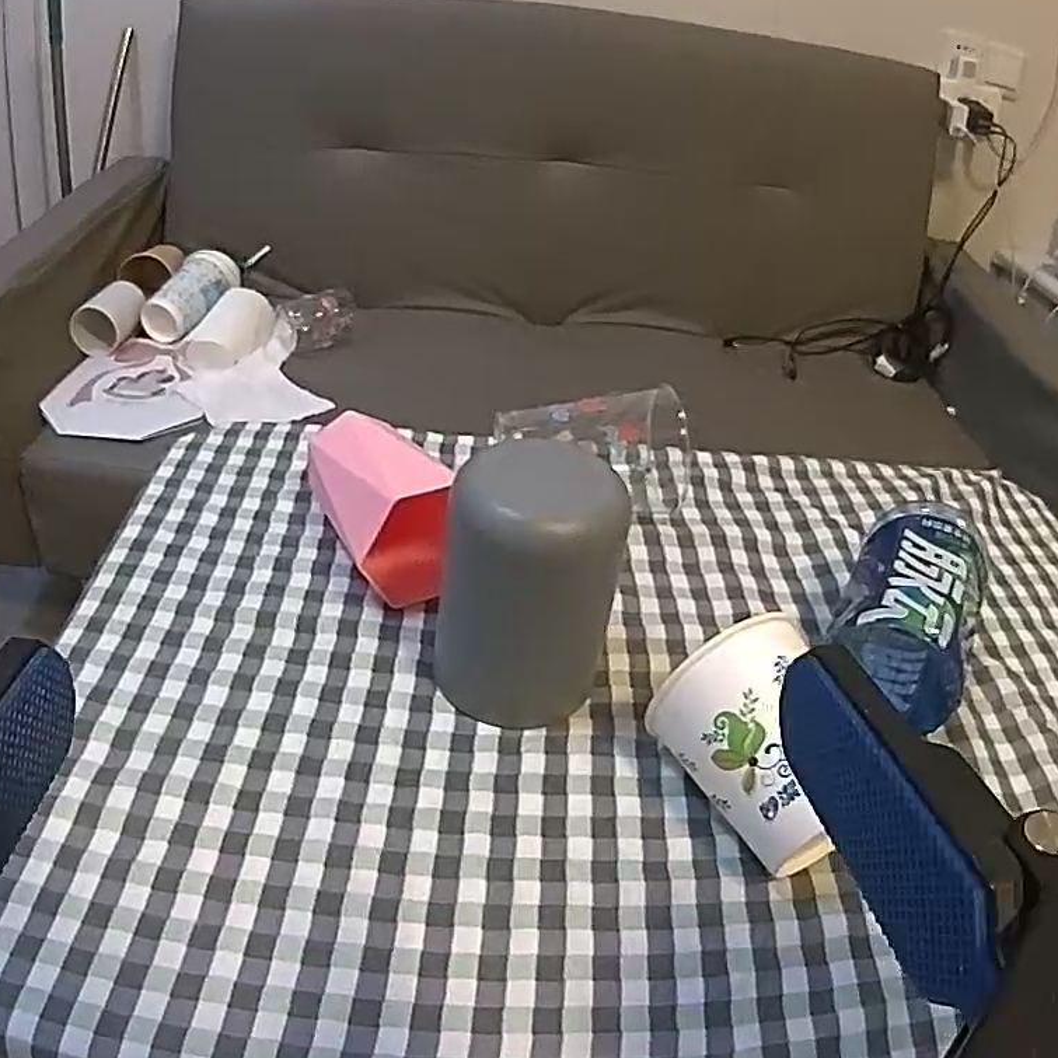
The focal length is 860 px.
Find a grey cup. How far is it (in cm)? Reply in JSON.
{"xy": [529, 582], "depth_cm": 29.7}
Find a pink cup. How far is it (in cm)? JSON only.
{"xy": [380, 502], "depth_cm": 37.6}
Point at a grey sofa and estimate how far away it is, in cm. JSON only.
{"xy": [540, 229], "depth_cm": 119.2}
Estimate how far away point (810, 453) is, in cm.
94.0
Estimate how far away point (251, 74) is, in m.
1.174
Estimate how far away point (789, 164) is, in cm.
112.8
